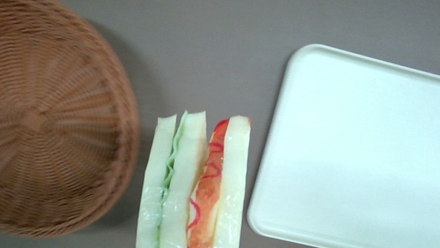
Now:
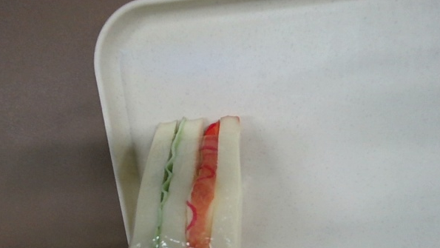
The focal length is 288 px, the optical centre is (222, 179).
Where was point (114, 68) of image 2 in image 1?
[294, 65]
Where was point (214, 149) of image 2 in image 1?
moved
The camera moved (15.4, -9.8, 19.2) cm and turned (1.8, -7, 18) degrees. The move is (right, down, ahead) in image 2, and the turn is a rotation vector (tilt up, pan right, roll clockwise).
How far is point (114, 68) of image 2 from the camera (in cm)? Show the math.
Match in image 1: (294, 65)
Lens distortion: small
With the camera's turn undone = (294, 65) rotated by (-1.8, 7, -18) degrees = (292, 50)
Shift in x = 292 - 114 = 178 px
Pixels from centre = 292 - 222 = 70 px
Depth = (focal length * move right - pixels from centre * move ahead) / shift = (288 * 15.4 - 70 * 19.2) / 178 = (4435.2 - 1344) / 178 = 3091.2 / 178 = 17.4 cm
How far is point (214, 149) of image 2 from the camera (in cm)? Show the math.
Match in image 1: it moved, so can't triangulate
Depth ~ 14.1 cm
